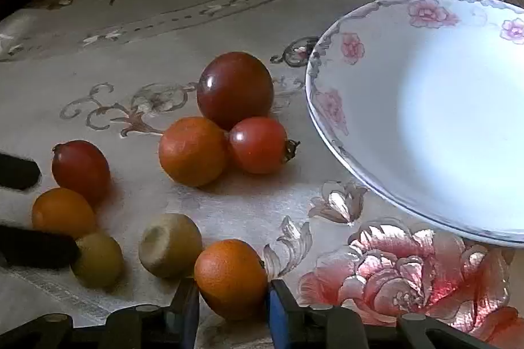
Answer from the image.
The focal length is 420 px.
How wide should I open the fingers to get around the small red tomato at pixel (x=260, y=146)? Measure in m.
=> 0.03 m
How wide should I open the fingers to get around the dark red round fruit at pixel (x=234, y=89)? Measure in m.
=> 0.04 m
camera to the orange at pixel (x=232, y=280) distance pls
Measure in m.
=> 0.13 m
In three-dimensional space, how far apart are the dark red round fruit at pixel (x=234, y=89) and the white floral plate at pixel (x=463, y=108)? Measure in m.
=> 0.12 m
